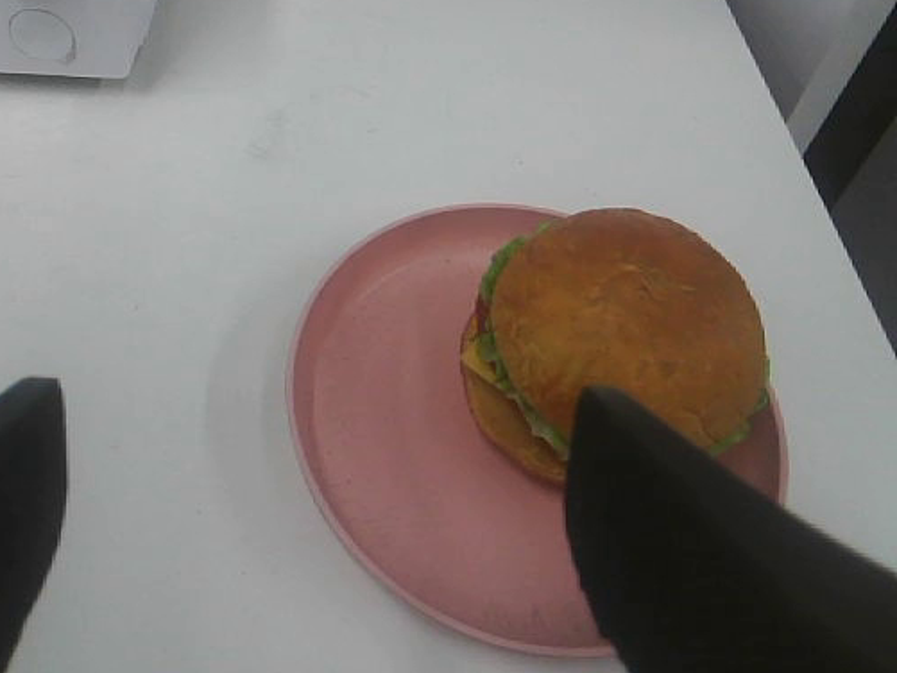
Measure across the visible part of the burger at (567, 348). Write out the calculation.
Actual size ≈ 11.0 cm
Opposite edges: (463, 369), (758, 312)
Size in pixels = sqrt((758 - 463)^2 + (369 - 312)^2) = 300 px
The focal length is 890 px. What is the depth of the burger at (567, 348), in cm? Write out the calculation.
Depth = focal length * actual size / size in pixels = 890 * 11.0 / 300 = 32.6 cm
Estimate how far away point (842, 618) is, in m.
0.07
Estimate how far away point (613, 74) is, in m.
0.56
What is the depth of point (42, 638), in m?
0.34
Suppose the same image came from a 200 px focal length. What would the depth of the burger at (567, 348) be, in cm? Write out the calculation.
Depth = focal length * actual size / size in pixels = 200 * 11.0 / 300 = 7.3 cm
